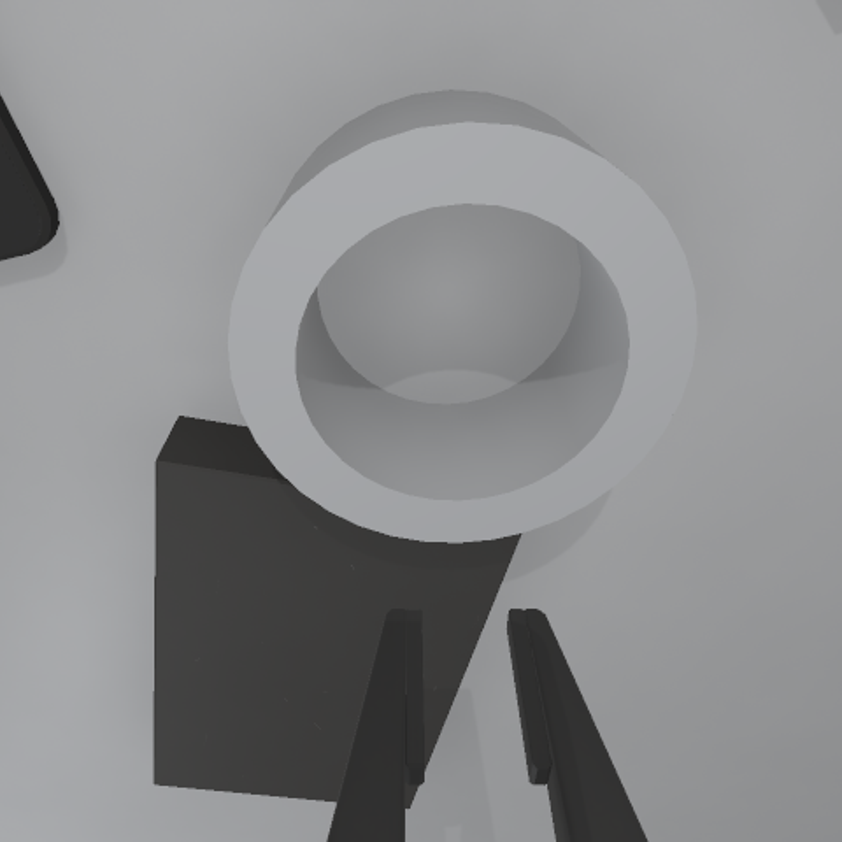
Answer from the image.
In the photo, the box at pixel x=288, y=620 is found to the left of the gripper.
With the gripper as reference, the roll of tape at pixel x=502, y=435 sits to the right.
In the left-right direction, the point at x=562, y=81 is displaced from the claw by 3.0 cm to the right.
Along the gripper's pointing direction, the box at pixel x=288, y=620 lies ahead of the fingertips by 8.7 cm.
